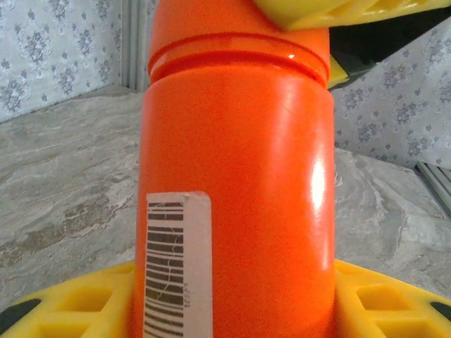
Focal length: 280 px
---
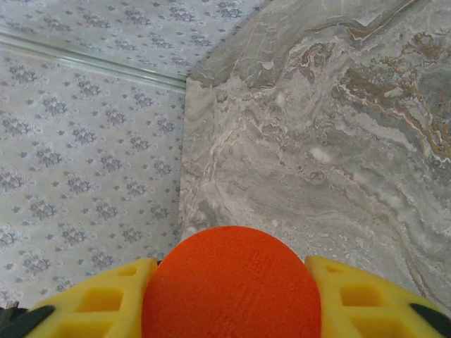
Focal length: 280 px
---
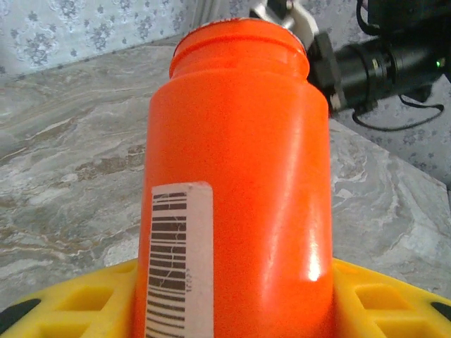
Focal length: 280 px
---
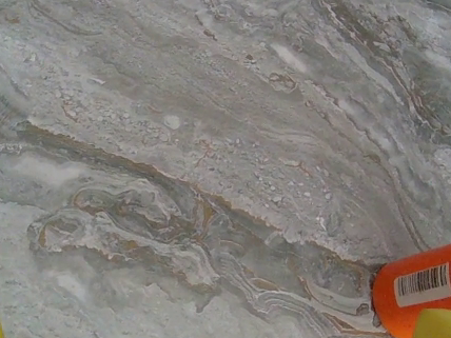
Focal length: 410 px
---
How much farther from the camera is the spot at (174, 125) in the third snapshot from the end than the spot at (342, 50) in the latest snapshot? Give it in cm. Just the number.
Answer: 41.6
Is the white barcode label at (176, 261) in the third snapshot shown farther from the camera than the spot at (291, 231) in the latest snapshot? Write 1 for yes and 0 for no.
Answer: 0
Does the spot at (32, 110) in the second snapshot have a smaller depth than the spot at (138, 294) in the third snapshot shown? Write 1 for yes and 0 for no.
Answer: 0
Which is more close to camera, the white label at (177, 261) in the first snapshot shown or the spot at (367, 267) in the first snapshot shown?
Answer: white label at (177, 261) in the first snapshot shown
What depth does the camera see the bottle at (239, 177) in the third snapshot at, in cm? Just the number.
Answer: 5.9
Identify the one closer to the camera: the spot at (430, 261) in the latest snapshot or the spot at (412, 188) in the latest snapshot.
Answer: spot at (430, 261) in the latest snapshot
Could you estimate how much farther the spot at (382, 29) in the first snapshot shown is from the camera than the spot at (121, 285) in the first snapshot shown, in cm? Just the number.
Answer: 4.6
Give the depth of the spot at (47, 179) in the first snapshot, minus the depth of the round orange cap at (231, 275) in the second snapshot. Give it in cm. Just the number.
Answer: 25.4
